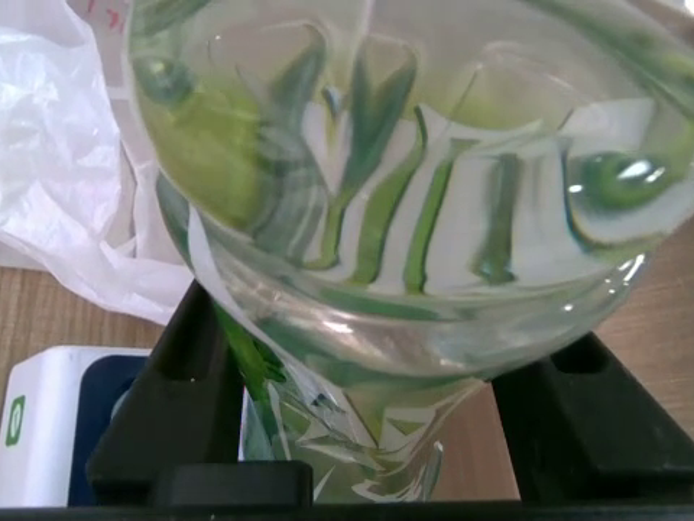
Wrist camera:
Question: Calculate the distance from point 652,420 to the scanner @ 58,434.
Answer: 170 millimetres.

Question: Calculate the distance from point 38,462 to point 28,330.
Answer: 77 millimetres.

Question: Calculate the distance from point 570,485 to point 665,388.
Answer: 317 millimetres.

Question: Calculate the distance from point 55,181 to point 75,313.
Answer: 100 millimetres.

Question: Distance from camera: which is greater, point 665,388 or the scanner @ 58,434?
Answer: Point 665,388.

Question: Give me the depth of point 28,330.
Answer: 207 millimetres.

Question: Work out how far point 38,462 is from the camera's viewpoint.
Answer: 152 millimetres.

